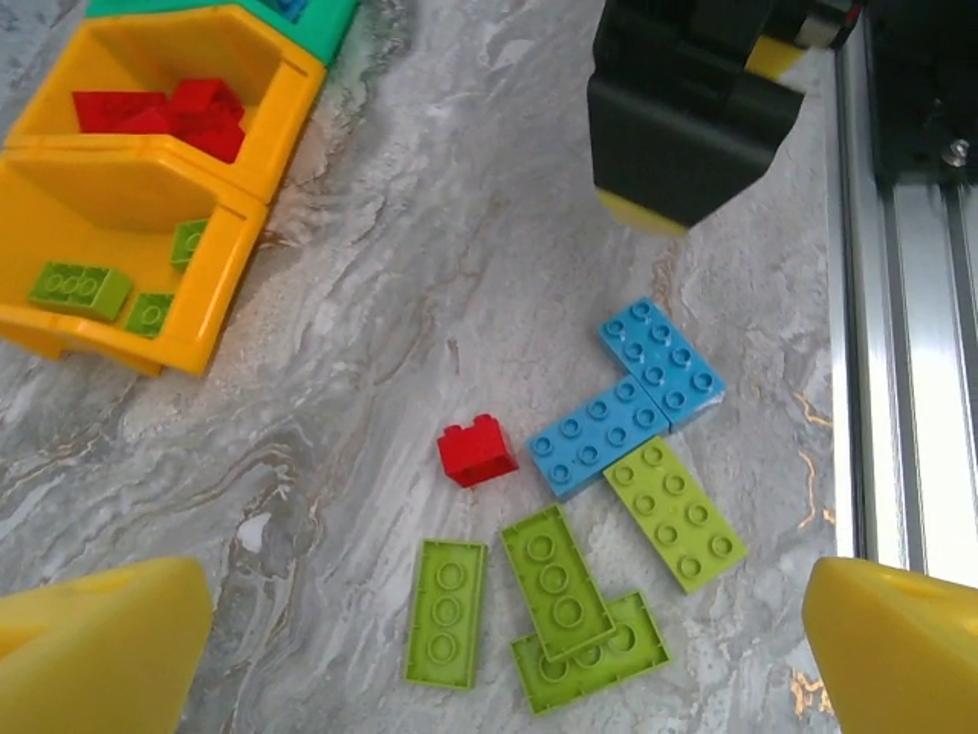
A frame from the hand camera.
What's the approach-axis offset to the red brick at (477, 450) from the fingertips?
0.172 metres
From the fingertips, how far forward (along the gripper axis) is the lime plates at (558, 581)?
0.134 metres
So is the red brick at (477, 450) left of the fingers, or right of them?
left
In this picture, the lime plates at (558, 581) is left of the gripper or right?
right
